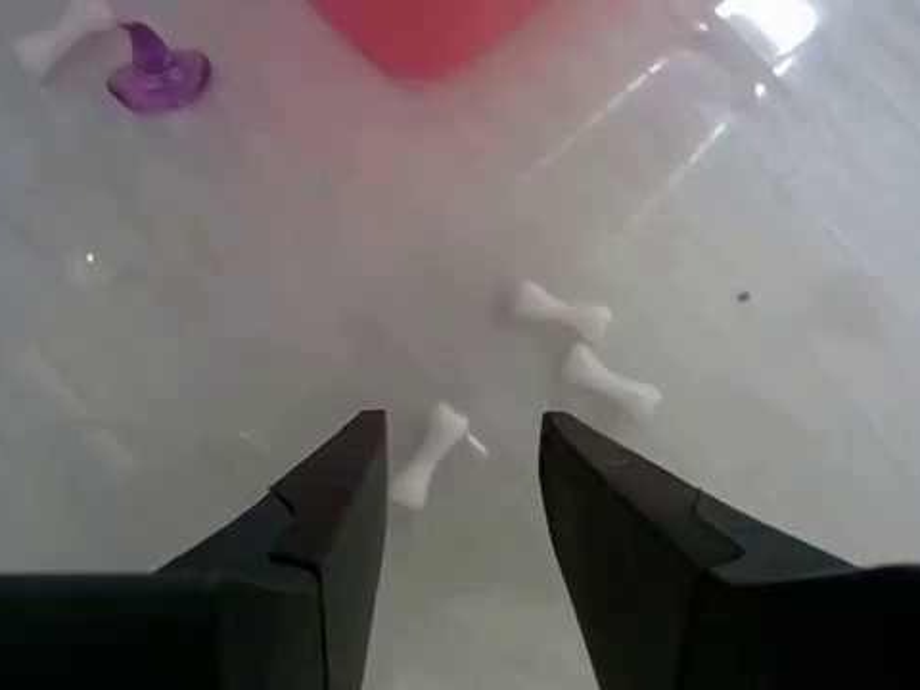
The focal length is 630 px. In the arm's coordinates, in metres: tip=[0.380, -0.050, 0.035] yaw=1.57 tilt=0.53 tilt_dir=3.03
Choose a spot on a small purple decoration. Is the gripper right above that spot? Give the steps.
Small purple decoration: pixel (158, 85)
Spot straight below the gripper: (454, 447)
Offset right in the image ~ -0.073 m
Offset up in the image ~ 0.087 m
Image right, in the arm's axes = (cos(yaw), sin(yaw)) = (cos(1.57), sin(1.57)) = (0.001, 1.000)
Image up, in the arm's axes = (-sin(yaw), cos(yaw)) = (-1.000, 0.001)
Move = offset right * image right + offset up * image up = -0.073 * (0.001, 1.000) + 0.087 * (-1.000, 0.001) = (-0.087, -0.073) m
Target = tip + move = (0.380, -0.050) + (-0.087, -0.073) = (0.293, -0.123) m
Distance to move = sqrt((-0.087)**2 + (-0.073)**2) = 0.114 m
Lined up (within 0.02 m)? 0.114 >= 0.02, so no
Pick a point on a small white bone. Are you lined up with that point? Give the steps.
Small white bone: pixel (535, 305)
Spot straight below the gripper: (454, 447)
Offset right in the image ~ 0.021 m
Offset up in the image ~ 0.036 m
Image right, in the arm's axes = (cos(yaw), sin(yaw)) = (cos(1.57), sin(1.57)) = (0.001, 1.000)
Image up, in the arm's axes = (-sin(yaw), cos(yaw)) = (-1.000, 0.001)
Move = offset right * image right + offset up * image up = 0.021 * (0.001, 1.000) + 0.036 * (-1.000, 0.001) = (-0.036, 0.021) m
Target = tip + move = (0.380, -0.050) + (-0.036, 0.021) = (0.344, -0.029) m
Distance to move = sqrt((-0.036)**2 + 0.021**2) = 0.042 m
Lined up (within 0.02 m)? 0.042 >= 0.02, so no
